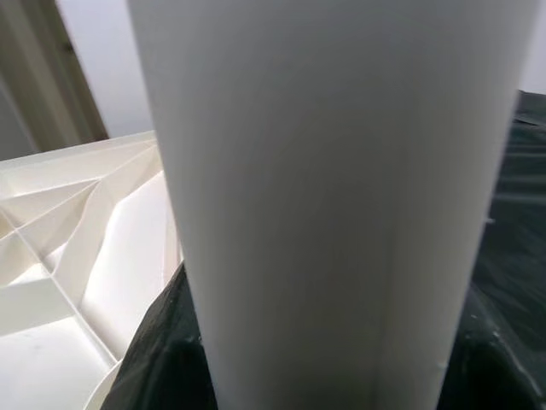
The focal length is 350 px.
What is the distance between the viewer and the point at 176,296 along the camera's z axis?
0.066m

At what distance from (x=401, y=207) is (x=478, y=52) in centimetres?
2.4

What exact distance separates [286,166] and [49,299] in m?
0.222

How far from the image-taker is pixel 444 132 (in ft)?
0.159

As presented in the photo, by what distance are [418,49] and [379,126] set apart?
1.0cm

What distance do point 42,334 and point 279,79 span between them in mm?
220

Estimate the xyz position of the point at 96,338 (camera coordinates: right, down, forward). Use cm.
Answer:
(-9.3, 7.3, 18.1)

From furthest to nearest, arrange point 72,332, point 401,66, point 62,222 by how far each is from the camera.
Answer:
point 62,222 > point 72,332 > point 401,66

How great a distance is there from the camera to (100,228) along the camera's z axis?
28.3 cm

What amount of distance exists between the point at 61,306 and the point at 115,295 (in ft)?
0.108

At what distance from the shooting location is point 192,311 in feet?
0.207

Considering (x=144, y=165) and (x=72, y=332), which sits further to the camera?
(x=144, y=165)

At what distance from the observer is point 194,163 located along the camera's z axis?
5.3 cm

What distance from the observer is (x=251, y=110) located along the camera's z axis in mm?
47

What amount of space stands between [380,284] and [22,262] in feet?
0.910

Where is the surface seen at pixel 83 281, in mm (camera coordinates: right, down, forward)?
(-122, 53, 222)

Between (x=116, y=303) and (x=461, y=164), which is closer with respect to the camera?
(x=461, y=164)

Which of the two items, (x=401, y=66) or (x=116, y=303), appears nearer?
(x=401, y=66)

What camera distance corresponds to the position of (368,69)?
4.4cm

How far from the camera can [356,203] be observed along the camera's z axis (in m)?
0.050

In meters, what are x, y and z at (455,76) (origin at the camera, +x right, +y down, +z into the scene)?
(0.025, -0.016, 0.046)

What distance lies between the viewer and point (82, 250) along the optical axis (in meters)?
0.255

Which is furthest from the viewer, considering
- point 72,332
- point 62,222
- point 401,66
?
point 62,222
